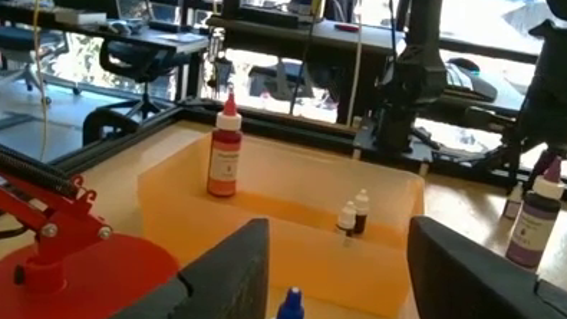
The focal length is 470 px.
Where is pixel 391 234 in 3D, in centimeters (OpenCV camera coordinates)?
(12.1, 8.4, 52.2)

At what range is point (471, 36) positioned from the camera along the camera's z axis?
316.4cm

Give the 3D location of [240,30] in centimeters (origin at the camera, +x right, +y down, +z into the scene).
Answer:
(-10.5, -31.4, 113.4)

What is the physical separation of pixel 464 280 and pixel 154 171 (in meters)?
0.379

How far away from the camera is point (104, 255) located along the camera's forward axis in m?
0.356

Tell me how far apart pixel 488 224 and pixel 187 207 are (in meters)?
0.406

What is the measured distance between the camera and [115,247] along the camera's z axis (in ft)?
1.202

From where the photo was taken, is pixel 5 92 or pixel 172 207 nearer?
pixel 172 207

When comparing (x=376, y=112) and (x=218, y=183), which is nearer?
(x=218, y=183)

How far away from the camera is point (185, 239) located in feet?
1.320

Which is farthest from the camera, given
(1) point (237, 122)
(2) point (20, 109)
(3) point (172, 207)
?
(2) point (20, 109)

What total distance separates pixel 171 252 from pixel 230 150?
0.147 metres

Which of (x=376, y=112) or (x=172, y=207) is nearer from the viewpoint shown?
(x=172, y=207)

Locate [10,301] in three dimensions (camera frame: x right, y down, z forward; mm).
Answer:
(-174, 90, 296)

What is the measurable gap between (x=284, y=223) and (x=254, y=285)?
0.284m

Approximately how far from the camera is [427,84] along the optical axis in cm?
69.0

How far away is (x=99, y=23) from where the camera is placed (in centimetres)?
205.1

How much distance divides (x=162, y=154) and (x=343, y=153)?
301 millimetres

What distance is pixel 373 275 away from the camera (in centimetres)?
36.6

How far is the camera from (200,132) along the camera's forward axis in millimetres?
763

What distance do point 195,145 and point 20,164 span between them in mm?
255

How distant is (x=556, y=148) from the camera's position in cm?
55.2

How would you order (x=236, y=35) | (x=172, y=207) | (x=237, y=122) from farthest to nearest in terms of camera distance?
(x=236, y=35), (x=237, y=122), (x=172, y=207)
